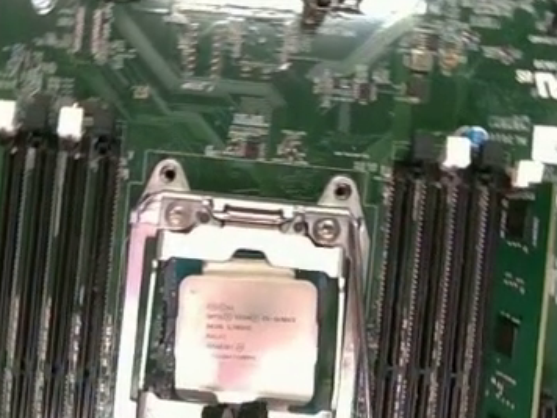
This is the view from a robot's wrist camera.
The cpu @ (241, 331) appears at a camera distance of 19.3 cm.
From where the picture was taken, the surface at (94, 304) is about 19.4 cm away.
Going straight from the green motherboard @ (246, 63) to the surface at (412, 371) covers 11.1 cm.
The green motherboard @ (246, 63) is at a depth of 19.9 cm.
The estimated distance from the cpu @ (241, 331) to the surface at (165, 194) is 4.8 cm.
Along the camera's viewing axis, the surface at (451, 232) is 20.4 cm out.
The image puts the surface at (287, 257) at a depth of 19.5 cm.
